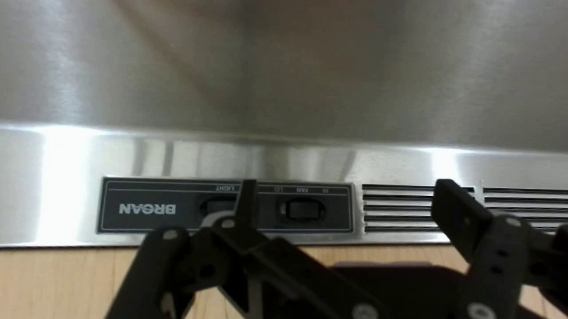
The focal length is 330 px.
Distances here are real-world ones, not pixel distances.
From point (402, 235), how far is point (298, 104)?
107 millimetres

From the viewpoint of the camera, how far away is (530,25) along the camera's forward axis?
14.3 cm

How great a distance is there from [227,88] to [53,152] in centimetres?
10.2

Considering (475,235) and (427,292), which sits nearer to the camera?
(427,292)

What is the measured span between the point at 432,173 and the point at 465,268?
64 mm

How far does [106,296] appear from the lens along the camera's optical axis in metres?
0.170

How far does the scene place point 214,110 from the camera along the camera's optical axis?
0.177 meters

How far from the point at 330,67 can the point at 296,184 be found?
7.6 cm

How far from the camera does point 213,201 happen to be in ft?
0.616

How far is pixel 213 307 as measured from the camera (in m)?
0.180

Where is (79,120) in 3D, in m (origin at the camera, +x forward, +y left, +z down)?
(0.175, 0.111, -0.021)

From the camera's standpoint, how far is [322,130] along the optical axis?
0.648ft

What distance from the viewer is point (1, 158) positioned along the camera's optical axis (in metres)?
0.170

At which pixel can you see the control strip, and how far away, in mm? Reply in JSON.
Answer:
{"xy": [270, 204], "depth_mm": 194}

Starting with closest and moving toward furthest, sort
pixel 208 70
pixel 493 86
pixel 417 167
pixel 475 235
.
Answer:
pixel 475 235, pixel 208 70, pixel 493 86, pixel 417 167

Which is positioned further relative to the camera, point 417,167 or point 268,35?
point 417,167

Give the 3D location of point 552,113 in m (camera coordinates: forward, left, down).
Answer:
(0.199, -0.163, -0.029)

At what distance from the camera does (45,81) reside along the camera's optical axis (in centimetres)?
15.1
